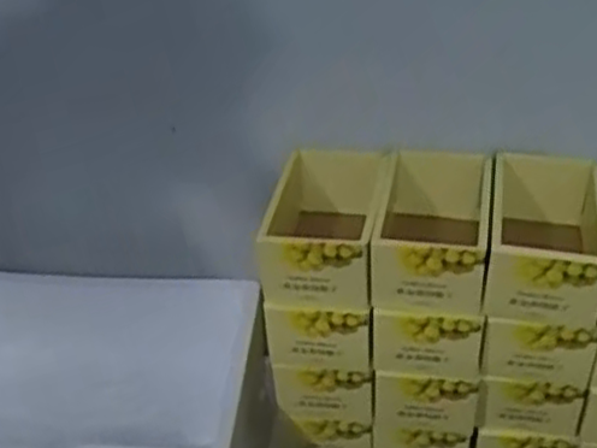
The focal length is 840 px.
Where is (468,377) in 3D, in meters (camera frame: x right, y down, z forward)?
(0.228, 0.206, 1.136)

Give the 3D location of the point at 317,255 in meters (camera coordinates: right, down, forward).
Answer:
(0.023, 0.040, 1.049)

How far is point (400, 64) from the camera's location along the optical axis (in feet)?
4.092

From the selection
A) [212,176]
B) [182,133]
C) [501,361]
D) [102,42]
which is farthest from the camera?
[212,176]

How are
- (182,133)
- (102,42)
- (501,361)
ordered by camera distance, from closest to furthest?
1. (102,42)
2. (501,361)
3. (182,133)

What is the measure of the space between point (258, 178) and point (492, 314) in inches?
21.85

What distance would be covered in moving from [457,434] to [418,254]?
31.8 centimetres

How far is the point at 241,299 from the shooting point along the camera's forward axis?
146.7 centimetres

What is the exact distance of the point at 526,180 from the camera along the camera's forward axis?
1.181 meters

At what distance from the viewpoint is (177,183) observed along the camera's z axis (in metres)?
1.453

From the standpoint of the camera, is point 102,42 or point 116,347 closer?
point 102,42

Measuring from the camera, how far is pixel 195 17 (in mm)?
1003

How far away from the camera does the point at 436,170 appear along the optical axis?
3.895 ft

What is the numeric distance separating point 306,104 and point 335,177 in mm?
148

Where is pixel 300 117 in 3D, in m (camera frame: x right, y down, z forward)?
(0.003, -0.168, 1.324)

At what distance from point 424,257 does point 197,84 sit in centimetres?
41.7

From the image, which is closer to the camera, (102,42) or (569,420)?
(102,42)

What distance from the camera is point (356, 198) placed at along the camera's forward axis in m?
1.256

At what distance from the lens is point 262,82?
1222 mm

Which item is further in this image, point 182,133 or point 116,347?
point 116,347

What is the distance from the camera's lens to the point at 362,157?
47.11 inches

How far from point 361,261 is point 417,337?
141mm

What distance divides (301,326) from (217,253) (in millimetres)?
585
